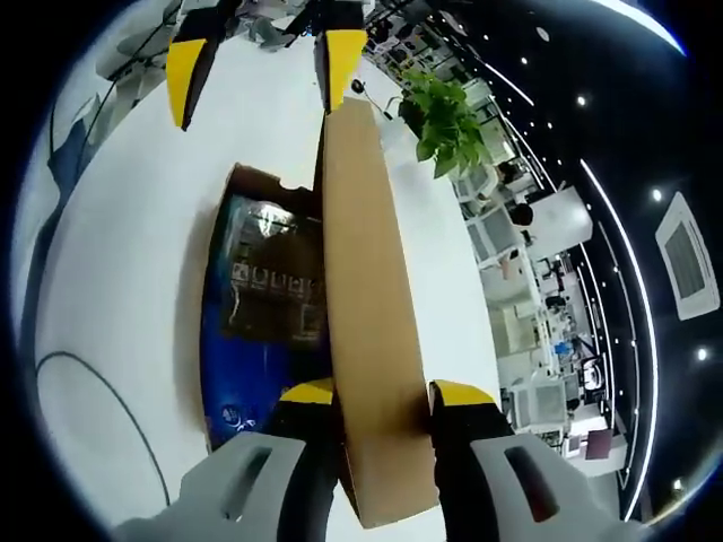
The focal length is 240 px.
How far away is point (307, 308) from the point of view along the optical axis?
0.821 feet

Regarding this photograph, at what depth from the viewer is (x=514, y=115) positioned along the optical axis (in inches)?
169.31

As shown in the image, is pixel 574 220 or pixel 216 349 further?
pixel 574 220

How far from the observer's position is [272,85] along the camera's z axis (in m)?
0.417

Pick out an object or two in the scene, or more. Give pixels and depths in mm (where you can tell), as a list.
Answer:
- shiny blue soft packet (258, 311): 212 mm
- open cardboard shoe box (242, 181): 227 mm
- black cable (105, 382)
- potted plant (444, 117): 521 mm

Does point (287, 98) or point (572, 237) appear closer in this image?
point (287, 98)

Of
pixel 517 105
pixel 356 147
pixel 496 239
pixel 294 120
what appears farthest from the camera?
pixel 517 105

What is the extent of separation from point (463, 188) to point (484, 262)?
38.59 inches

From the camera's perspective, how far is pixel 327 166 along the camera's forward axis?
126 mm

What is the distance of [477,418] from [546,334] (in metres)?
3.129

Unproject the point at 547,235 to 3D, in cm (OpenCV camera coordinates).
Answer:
(391.9, -90.0, 443.5)

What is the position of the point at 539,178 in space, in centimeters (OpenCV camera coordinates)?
(391.0, -230.4, 444.2)

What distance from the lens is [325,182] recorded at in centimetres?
12.2

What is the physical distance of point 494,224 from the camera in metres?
2.171

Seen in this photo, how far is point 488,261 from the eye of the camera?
223.3 cm

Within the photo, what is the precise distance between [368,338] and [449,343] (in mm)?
537

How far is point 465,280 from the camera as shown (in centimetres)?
80.0

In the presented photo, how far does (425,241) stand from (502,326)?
329.5cm
